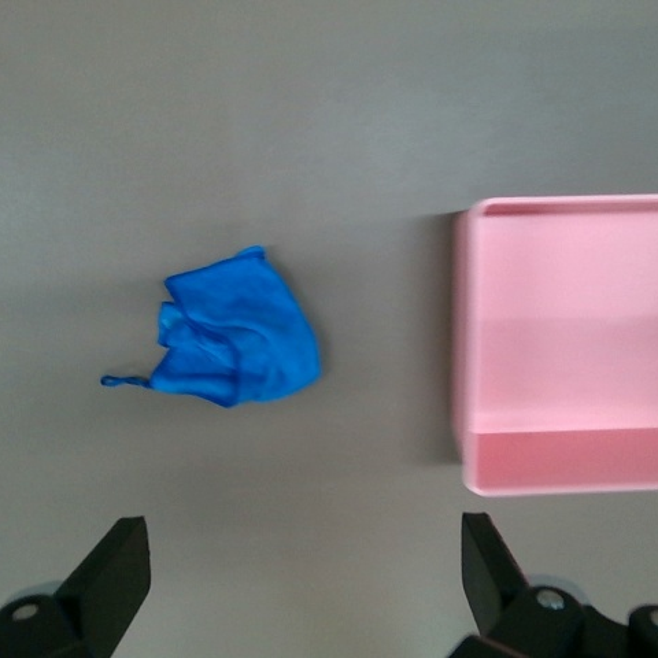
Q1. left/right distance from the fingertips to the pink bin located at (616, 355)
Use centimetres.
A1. right: 28.0

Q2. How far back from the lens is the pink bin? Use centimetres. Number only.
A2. 51.0

